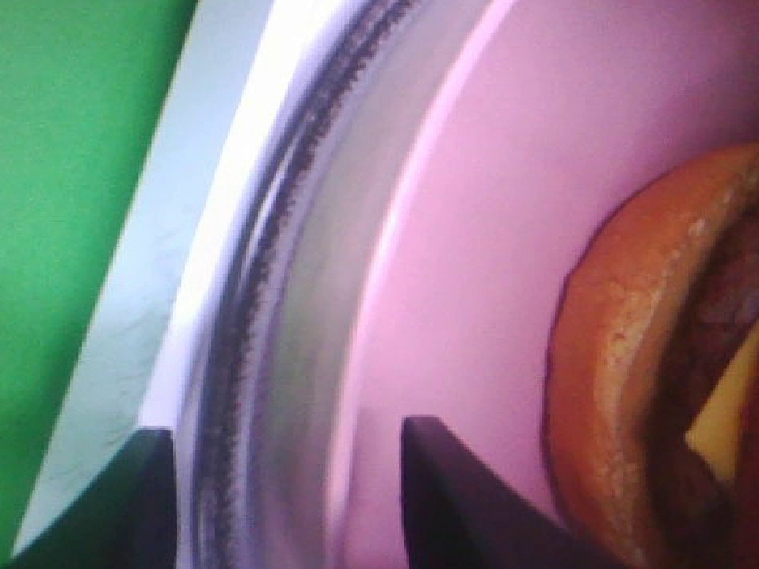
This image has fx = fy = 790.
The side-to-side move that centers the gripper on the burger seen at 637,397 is 3.2 inches right.
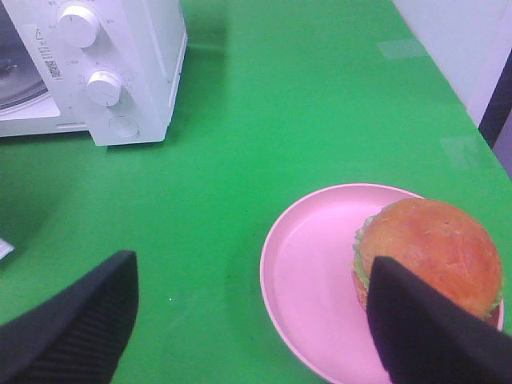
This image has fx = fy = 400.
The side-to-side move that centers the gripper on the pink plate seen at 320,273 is 2.7 inches right.
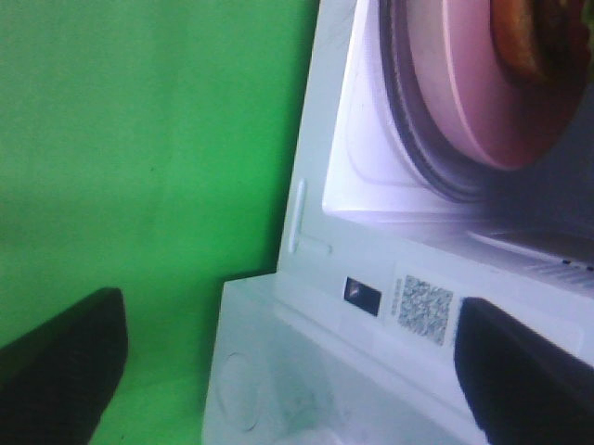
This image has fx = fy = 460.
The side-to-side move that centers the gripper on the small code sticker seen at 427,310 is 2.1 inches right.
